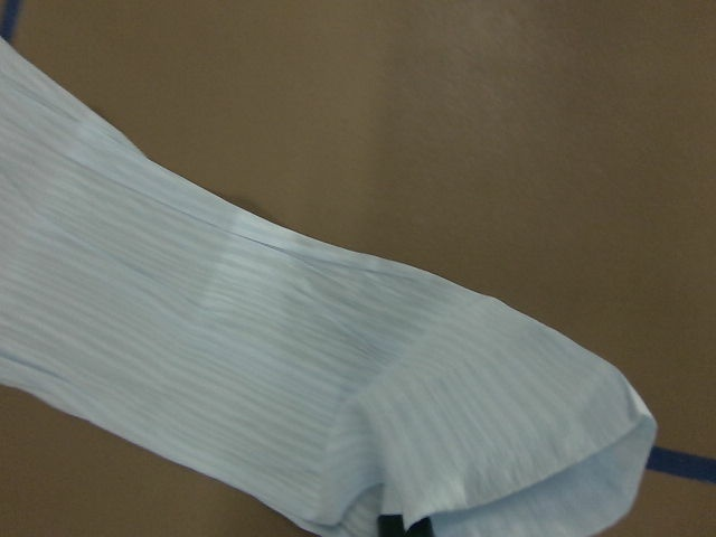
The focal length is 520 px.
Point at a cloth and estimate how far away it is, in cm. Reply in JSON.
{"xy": [339, 383], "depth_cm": 22.8}
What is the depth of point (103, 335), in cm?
24.3
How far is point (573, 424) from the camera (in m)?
0.20
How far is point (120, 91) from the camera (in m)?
0.25
